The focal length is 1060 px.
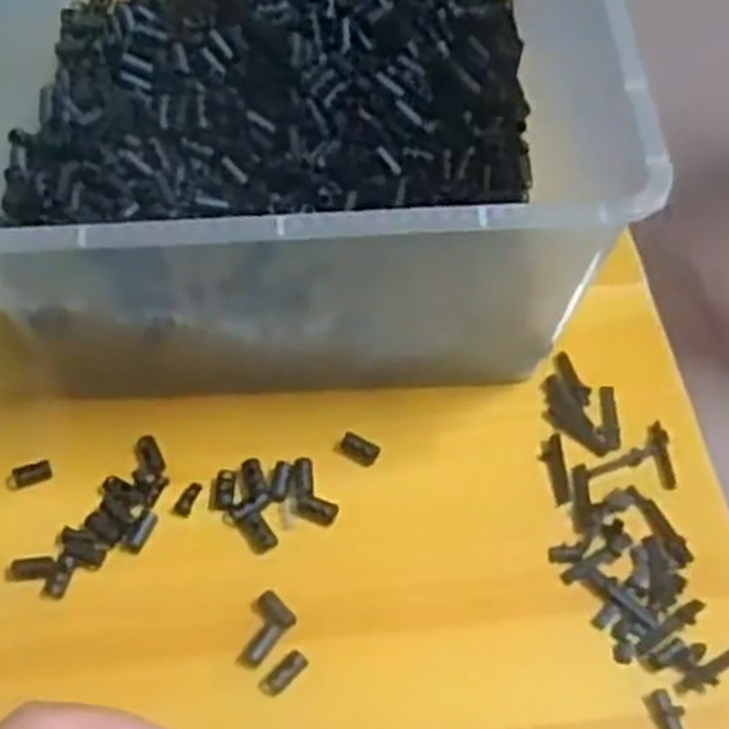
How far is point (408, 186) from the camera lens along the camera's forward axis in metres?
0.582

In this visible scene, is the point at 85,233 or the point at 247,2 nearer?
the point at 85,233

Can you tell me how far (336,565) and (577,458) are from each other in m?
0.126

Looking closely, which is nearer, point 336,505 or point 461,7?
point 336,505

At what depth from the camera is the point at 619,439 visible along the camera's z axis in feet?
1.677

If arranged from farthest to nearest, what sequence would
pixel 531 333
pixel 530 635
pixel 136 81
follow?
pixel 136 81 > pixel 531 333 > pixel 530 635

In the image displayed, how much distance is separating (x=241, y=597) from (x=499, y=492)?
12.9cm

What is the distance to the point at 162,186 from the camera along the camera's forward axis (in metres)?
0.538

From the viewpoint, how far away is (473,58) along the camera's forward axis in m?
0.602

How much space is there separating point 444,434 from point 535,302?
7.6cm

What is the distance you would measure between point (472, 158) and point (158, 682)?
12.69 inches

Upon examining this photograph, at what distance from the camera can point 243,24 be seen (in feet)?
1.932

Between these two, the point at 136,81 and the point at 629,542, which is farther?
the point at 136,81

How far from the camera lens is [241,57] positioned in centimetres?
58.4

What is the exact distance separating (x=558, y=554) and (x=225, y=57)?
1.044ft

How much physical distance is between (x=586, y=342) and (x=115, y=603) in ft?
0.864

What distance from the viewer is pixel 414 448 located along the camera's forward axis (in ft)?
1.668

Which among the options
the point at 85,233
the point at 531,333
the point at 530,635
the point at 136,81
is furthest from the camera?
the point at 136,81

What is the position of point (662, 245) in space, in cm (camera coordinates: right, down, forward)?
(32.9, -13.0, 121.4)

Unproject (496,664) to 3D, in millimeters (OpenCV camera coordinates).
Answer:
(56, 128, 449)

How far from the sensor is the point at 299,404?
523 millimetres

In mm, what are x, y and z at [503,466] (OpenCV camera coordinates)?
(65, 49, 504)

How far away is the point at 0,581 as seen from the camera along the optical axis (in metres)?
0.467
